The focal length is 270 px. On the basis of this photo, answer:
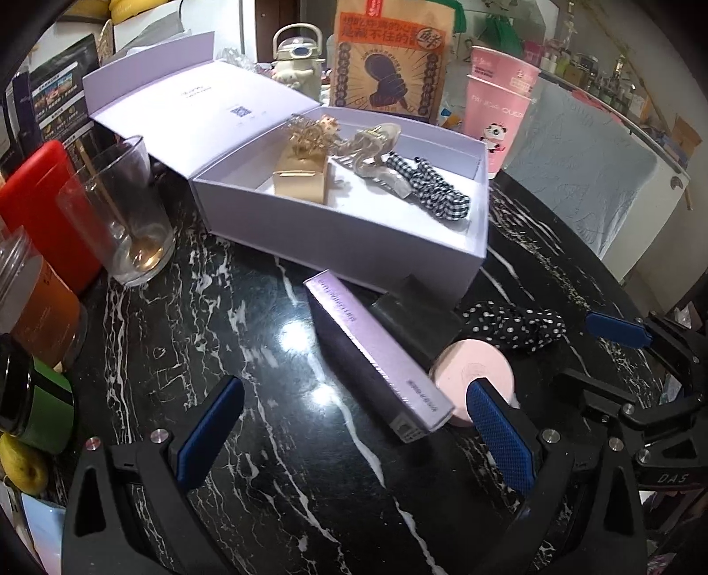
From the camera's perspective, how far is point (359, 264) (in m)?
0.177

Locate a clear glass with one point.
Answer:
(120,208)

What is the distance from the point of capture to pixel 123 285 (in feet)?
0.599

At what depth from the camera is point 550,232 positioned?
25.5 centimetres

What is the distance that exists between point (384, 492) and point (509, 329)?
0.123 meters

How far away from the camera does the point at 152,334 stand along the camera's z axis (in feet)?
0.522

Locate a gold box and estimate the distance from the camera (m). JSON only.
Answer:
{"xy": [301, 179], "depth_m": 0.212}

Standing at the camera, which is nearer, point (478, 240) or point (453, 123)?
point (478, 240)

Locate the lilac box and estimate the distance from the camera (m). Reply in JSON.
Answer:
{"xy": [345, 235], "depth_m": 0.162}

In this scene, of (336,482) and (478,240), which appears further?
(478,240)

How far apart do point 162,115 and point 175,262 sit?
168mm

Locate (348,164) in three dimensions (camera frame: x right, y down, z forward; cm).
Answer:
(-0.6, -15.9, 29.3)

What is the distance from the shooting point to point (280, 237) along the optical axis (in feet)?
0.619

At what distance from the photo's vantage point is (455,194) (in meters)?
0.220

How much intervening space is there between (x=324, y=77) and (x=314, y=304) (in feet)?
2.487

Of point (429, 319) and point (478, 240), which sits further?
point (478, 240)

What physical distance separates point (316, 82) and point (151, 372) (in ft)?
1.741

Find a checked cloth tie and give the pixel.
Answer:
[436, 195]

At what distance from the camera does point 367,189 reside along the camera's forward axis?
26.1 cm

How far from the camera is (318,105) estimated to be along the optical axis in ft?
0.955

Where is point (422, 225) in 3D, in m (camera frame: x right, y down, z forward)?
(0.062, -0.066, 0.232)
